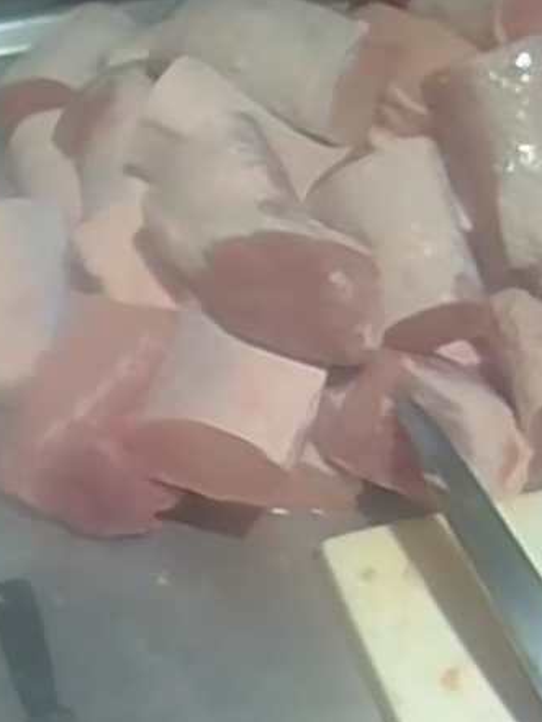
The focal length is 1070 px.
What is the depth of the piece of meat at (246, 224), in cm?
74.2
